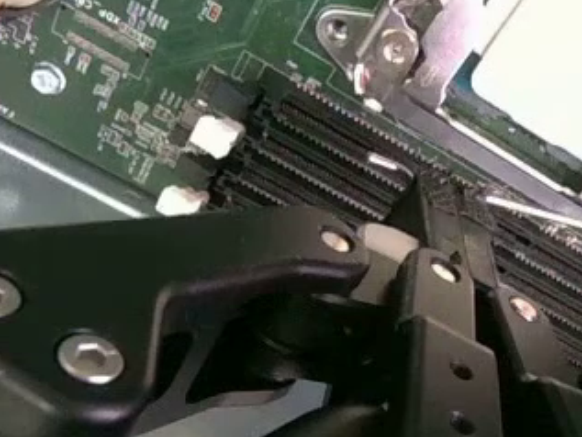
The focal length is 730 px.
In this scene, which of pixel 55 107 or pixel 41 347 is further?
pixel 55 107

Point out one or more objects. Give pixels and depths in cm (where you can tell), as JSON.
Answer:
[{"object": "cpu cover", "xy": [439, 8], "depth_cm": 14.9}, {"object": "thin wire locking lever", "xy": [577, 219]}]

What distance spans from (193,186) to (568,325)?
10.5cm

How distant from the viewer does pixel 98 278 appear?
8.3cm

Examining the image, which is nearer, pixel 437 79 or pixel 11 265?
pixel 11 265

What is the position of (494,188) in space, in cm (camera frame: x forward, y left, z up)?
(17.4, -5.0, 0.7)

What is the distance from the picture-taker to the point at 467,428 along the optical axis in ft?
0.264

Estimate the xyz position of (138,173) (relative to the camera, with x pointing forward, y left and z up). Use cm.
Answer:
(18.9, 3.7, 1.1)

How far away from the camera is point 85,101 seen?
0.597ft

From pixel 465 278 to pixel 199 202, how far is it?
0.074 m

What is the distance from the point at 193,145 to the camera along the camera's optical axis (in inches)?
6.56

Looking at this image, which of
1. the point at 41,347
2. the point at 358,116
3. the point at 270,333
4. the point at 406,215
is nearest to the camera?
the point at 41,347

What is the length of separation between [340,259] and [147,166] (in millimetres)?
93

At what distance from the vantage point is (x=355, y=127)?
0.558ft

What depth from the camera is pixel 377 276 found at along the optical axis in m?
0.117

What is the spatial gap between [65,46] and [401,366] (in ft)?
0.399

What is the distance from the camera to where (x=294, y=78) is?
0.169 m

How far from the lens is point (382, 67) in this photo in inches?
6.24
